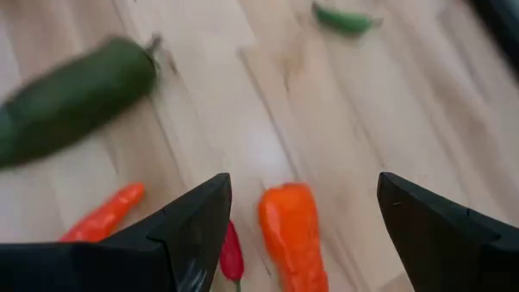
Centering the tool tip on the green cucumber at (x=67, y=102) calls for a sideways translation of 0.143 meters to the left.
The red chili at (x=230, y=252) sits 0.100 meters from the gripper's fingertips.
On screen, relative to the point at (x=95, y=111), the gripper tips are lower.
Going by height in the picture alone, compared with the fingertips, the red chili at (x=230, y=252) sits lower.
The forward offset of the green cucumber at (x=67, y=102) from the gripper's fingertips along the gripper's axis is 0.073 meters.
